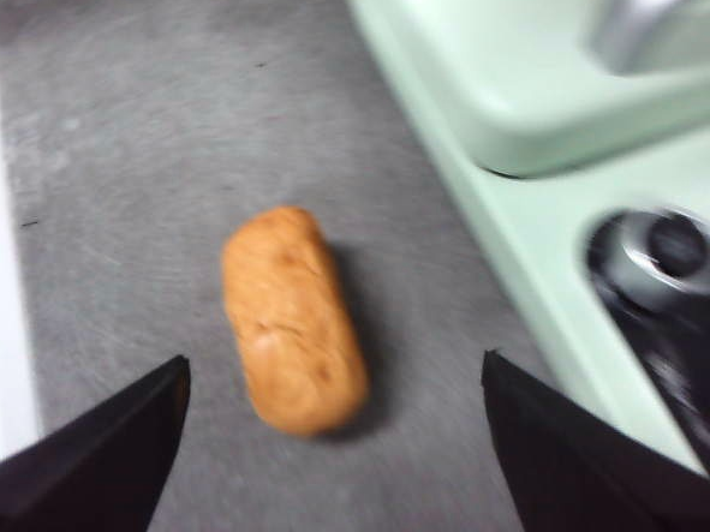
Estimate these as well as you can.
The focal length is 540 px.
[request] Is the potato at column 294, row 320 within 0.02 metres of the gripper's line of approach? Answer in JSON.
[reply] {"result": false}
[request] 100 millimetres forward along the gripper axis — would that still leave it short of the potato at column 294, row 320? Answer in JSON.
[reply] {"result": false}
